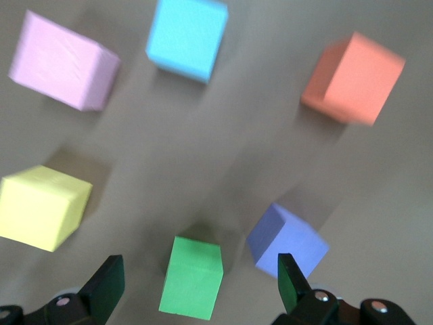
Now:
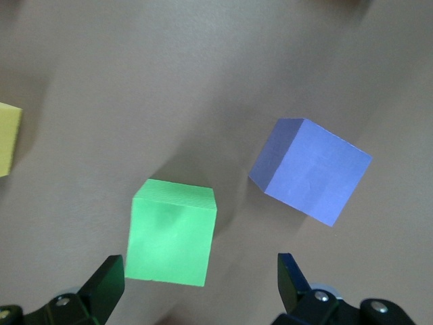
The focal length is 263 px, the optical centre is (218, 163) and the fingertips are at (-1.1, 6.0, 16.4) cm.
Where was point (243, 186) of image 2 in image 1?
[242, 246]
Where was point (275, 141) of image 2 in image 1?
[267, 224]
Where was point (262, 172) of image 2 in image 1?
[256, 245]
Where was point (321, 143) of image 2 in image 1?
[296, 235]
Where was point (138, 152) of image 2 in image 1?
[170, 217]
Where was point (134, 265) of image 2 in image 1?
[165, 303]
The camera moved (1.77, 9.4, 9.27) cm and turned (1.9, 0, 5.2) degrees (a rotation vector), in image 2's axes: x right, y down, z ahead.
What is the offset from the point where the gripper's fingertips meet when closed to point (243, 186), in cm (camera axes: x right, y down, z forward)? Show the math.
Same point in image 1: (242, 246)
Lens distortion: small
With the camera's turn undone = (242, 246) rotated by (-1.9, 0, -5.2) degrees = (250, 253)
Disparity in y = 253 - 186 = 67 px
Pixels from centre = 253 - 163 = 90 px
Depth = (focal length * move down - pixels from centre * move ahead) / disparity = (263 * 9.4 - 90 * 9.27) / 67 = (2472.2 - 834.3) / 67 = 1637.9 / 67 = 24.4 cm
Right of the camera = (x - centre x) * depth / focal length = (243 - 218) * 24.4 / 263 = 2.3 cm
Down from the camera = (y - centre y) * depth / focal length = (186 - 163) * 24.4 / 263 = 2.1 cm
From the fingertips = (right, down, depth) - fingertips = (2.3, 2.1, 24.4) - (-1.1, 6.0, 16.4) = (3.4, -3.9, 8.0) cm
Between the fingers? no
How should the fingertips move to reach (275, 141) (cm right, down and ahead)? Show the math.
Same point in image 1: (267, 224)
Lens distortion: small
With the camera's turn undone = (267, 224) rotated by (-1.9, 0, -5.2) degrees = (273, 229)
Disparity in y = 229 - 141 = 88 px
Pixels from centre = 229 - 163 = 66 px
Depth = (focal length * move down - pixels from centre * move ahead) / disparity = (263 * 9.4 - 66 * 9.27) / 88 = (2472.2 - 611.82) / 88 = 1860.38 / 88 = 21.1 cm
Right of the camera = (x - centre x) * depth / focal length = (275 - 218) * 21.1 / 263 = 4.6 cm
Down from the camera = (y - centre y) * depth / focal length = (141 - 163) * 21.1 / 263 = -1.8 cm
From the fingertips = (right, down, depth) - fingertips = (4.6, -1.8, 21.1) - (-1.1, 6.0, 16.4) = (5.7, -7.8, 4.7) cm
Between the fingers? no
